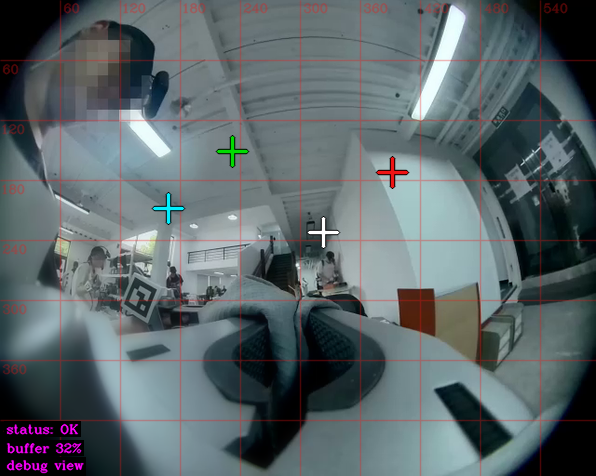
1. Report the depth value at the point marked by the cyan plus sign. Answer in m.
2.20 m.
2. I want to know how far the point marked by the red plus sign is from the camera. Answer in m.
Roughly 1.21 m from the viewpoint.
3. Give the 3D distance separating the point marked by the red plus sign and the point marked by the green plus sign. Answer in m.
They're about 1.95 m apart.
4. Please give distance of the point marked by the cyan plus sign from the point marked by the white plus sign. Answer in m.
Best guess: 4.56 m.
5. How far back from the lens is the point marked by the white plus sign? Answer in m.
Roughly 5.02 m from the viewpoint.
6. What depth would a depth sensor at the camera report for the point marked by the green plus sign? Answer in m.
It's roughly 1.61 m from the lens.
